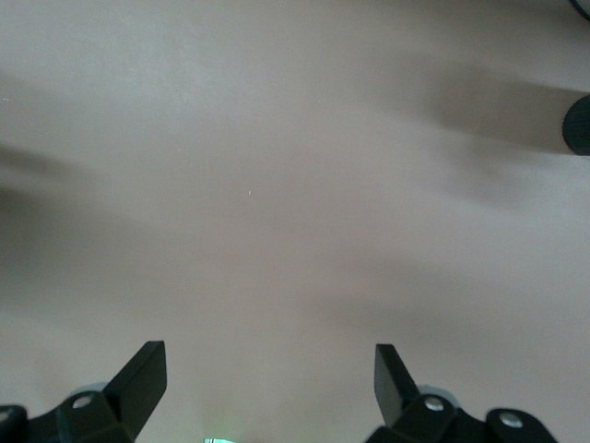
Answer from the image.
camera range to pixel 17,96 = 22 in
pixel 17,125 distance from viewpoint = 22 in
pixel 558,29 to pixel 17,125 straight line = 33 in
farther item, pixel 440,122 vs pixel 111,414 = Pixel 440,122
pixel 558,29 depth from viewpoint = 21 in
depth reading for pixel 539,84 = 21 in
